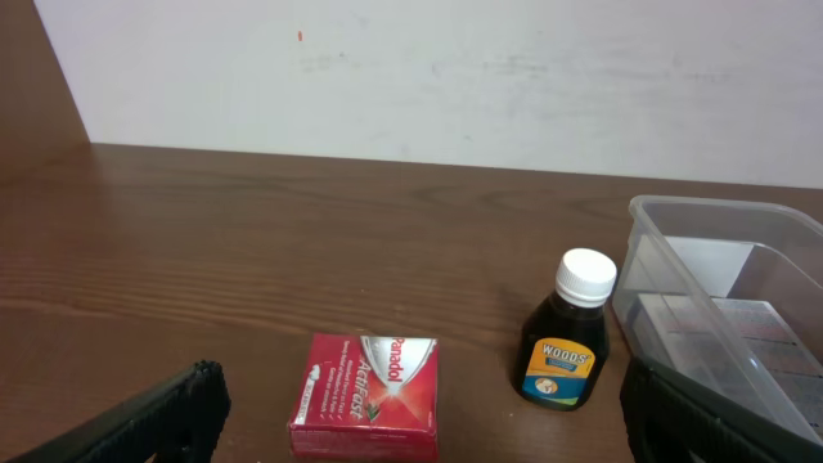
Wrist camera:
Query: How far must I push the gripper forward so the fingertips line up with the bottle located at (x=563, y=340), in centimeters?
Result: 12.3 cm
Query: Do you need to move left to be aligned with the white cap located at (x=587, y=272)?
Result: no
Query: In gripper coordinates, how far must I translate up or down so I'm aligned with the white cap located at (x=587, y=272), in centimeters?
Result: down by 4.8 cm
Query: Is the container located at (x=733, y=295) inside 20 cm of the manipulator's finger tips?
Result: no
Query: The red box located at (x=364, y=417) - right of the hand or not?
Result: no
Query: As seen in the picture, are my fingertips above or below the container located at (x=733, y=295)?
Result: below
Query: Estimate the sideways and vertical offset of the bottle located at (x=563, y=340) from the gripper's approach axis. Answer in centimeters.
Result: right by 8.9 cm and down by 9.3 cm
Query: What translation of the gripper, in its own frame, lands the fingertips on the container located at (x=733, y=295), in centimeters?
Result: right by 28.4 cm, down by 14.0 cm and forward by 23.6 cm
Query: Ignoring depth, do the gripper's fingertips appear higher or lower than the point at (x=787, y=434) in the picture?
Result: higher
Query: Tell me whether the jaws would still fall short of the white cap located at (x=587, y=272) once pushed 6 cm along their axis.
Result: yes
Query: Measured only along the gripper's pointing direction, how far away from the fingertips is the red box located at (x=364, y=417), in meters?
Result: 0.097 m
